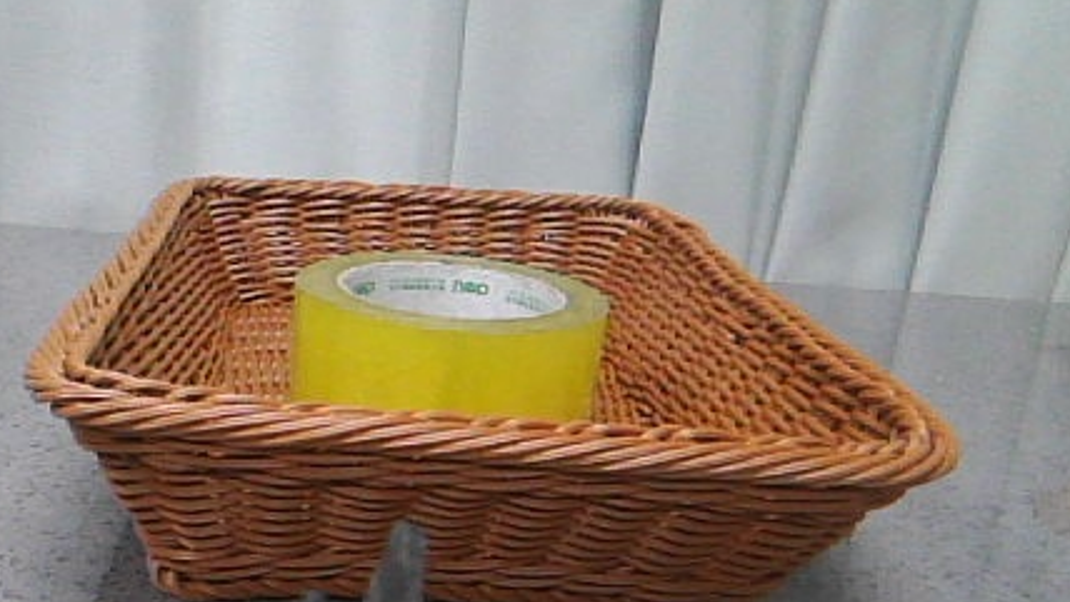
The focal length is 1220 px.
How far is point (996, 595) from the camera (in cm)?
38.3
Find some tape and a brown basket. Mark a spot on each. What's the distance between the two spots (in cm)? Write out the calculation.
Tape: at (396, 330), depth ~ 38.8 cm
Brown basket: at (746, 438), depth ~ 30.4 cm
Difference in the image plane ~ 9.1 cm
Depth difference = 38.8 - 30.4 = 8.4 cm
Total distance = sqrt(difference in the image plane**2 + depth difference**2) = sqrt(9.1**2 + 8.4**2) = 12.4 cm
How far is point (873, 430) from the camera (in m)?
0.344
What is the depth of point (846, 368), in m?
0.375
